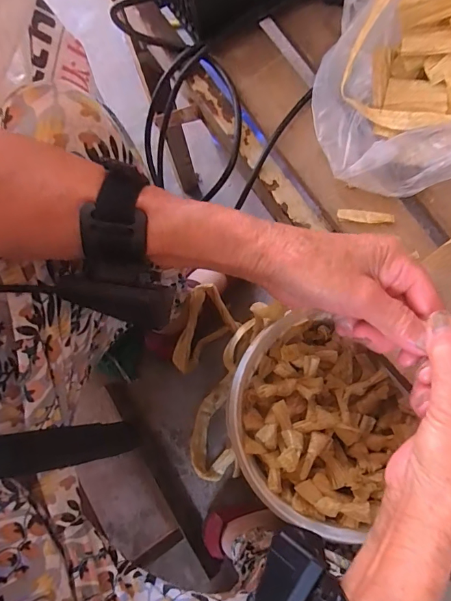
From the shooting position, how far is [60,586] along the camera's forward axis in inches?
10.34

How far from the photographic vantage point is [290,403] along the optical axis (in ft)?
1.46

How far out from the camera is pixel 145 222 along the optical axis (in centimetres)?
24.2

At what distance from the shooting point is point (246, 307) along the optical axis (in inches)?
28.44

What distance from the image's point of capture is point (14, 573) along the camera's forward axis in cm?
24.6

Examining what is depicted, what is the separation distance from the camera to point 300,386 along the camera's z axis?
44.0cm

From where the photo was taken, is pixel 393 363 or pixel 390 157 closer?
pixel 393 363

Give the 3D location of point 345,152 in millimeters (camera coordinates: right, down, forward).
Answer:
(103, -119, 350)

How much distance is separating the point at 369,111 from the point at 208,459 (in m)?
0.53

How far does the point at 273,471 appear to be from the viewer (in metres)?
0.42

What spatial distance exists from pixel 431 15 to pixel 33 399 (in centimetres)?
40.9

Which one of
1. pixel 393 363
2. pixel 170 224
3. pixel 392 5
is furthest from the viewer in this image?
pixel 392 5

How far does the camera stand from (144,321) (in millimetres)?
280

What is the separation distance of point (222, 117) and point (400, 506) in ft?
1.12

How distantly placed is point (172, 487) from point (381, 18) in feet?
2.07

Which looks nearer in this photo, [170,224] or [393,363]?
[170,224]

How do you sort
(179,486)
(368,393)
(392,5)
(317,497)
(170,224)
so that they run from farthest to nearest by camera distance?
(179,486) → (368,393) → (317,497) → (392,5) → (170,224)

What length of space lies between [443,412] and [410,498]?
4.7cm

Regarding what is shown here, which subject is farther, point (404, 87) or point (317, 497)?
point (317, 497)

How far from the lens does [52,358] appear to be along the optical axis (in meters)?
0.31

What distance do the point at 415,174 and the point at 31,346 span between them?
326mm

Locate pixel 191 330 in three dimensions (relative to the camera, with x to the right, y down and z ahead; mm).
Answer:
(-49, 55, 637)

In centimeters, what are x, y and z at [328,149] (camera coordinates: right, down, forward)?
(9.0, -12.2, 35.5)
